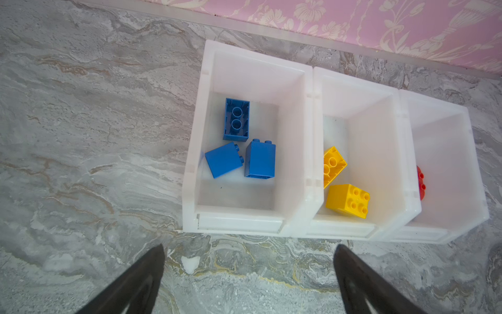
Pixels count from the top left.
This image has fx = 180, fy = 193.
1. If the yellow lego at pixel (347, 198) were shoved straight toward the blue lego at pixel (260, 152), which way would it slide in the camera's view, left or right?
left
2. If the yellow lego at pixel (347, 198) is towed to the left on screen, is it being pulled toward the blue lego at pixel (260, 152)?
yes
